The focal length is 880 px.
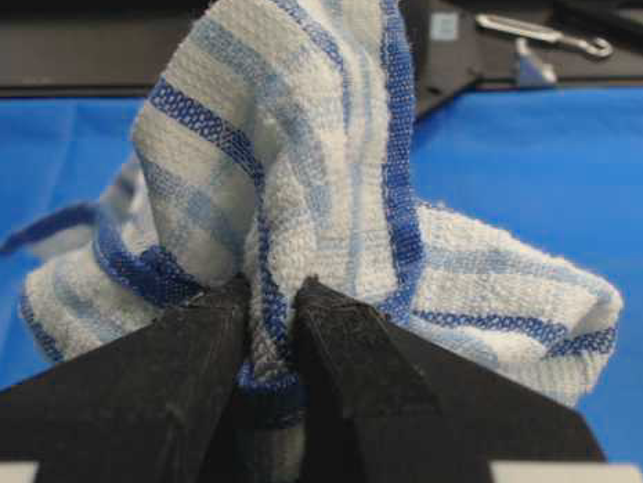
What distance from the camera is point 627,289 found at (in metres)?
0.51

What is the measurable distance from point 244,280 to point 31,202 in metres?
0.46

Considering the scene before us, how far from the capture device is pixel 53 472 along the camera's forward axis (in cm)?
7.6

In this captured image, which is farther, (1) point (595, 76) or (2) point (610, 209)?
(1) point (595, 76)

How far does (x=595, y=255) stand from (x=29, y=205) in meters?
0.35

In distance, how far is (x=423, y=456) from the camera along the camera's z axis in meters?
0.09

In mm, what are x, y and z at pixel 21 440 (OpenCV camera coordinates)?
(-28, 19, 81)

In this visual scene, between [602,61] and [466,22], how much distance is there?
10.8 centimetres

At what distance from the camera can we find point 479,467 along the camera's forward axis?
0.08 meters

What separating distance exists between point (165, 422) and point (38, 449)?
0.01 meters

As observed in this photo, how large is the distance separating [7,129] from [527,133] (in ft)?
1.21

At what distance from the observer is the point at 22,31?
74.7cm

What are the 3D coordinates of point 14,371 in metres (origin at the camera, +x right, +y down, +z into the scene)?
(-0.166, 0.070, 0.465)

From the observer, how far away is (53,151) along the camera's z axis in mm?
610

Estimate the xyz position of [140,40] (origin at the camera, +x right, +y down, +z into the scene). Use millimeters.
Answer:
(-151, -168, 732)

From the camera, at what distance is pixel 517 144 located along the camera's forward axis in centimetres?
60.9

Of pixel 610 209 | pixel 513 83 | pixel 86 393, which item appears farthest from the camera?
pixel 513 83

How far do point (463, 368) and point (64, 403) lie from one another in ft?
0.15

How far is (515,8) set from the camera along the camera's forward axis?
0.77 m

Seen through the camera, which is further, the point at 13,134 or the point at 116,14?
the point at 116,14

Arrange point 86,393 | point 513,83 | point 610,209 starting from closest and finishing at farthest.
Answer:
1. point 86,393
2. point 610,209
3. point 513,83

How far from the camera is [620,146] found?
607 millimetres
